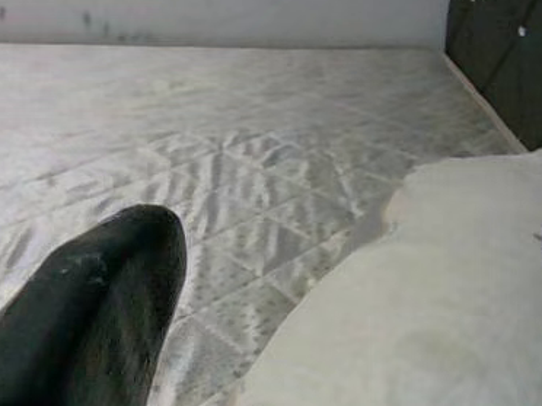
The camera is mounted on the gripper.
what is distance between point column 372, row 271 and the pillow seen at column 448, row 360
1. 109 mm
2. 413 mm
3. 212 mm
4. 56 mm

1.

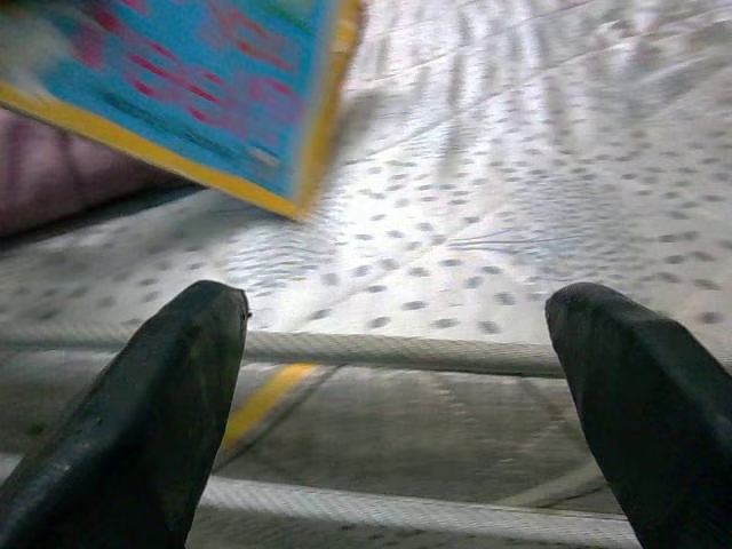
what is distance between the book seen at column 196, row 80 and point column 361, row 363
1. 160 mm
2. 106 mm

1.

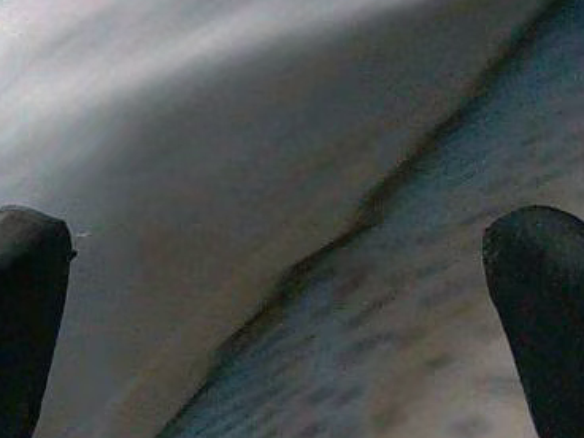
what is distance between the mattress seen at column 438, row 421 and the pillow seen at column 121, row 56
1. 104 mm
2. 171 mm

2.

